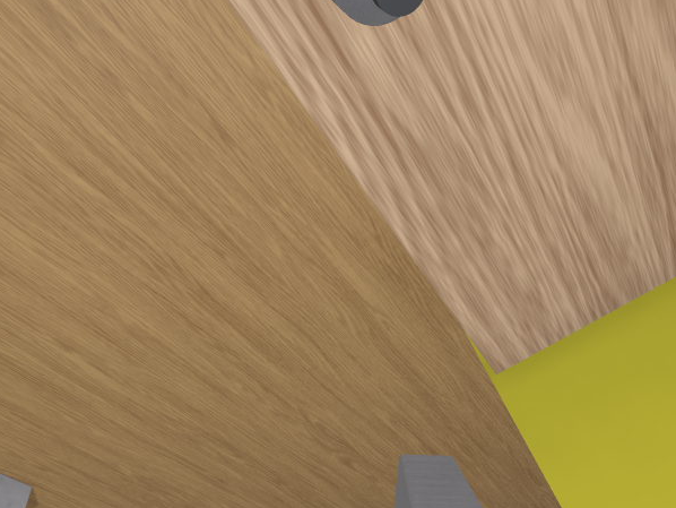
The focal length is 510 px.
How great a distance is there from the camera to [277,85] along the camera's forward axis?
1236 millimetres

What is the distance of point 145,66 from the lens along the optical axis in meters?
1.156

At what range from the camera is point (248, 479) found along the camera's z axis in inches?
84.89

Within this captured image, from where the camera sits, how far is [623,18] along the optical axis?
49.7 centimetres

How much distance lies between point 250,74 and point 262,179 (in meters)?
0.280

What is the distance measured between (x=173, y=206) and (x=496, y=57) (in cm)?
106.1

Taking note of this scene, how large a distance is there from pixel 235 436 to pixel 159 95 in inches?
52.25

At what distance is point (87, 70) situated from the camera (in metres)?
1.139

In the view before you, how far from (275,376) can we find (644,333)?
4.374 ft

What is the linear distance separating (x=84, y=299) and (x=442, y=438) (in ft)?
5.157

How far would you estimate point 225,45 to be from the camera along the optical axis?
1162mm

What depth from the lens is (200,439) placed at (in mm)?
1951

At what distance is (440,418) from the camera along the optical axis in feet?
7.083

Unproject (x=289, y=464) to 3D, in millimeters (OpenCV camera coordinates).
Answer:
(-202, 880, 2151)

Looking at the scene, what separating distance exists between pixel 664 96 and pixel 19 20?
3.877ft

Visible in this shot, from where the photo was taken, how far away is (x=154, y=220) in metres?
1.383

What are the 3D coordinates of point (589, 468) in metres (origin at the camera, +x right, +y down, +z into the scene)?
(0.311, 0.266, 0.636)

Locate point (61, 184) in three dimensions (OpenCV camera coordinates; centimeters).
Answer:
(-69.4, -17.4, 127.9)
